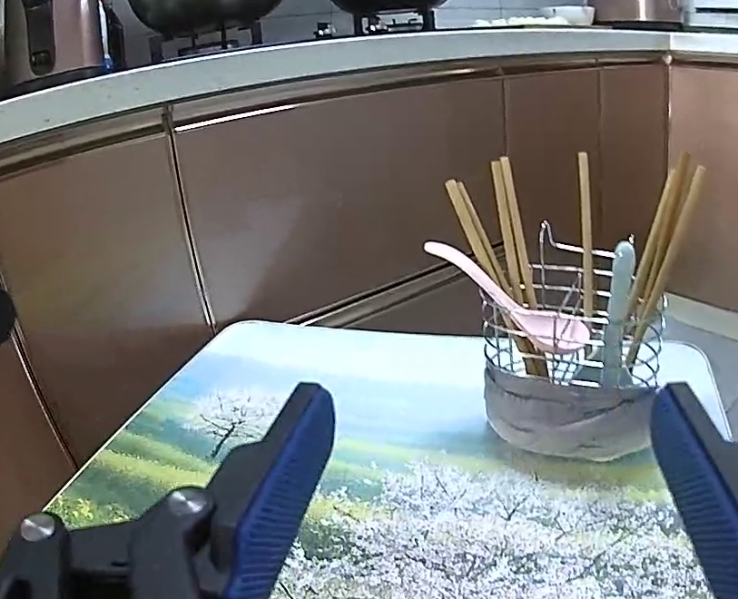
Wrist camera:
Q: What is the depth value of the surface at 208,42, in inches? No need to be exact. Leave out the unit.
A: 35
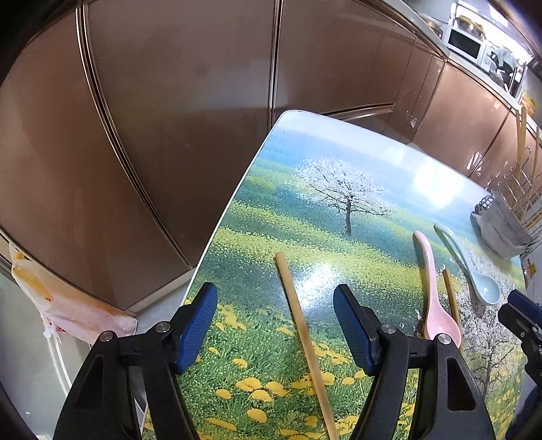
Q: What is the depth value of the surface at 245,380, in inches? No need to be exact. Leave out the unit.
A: 5
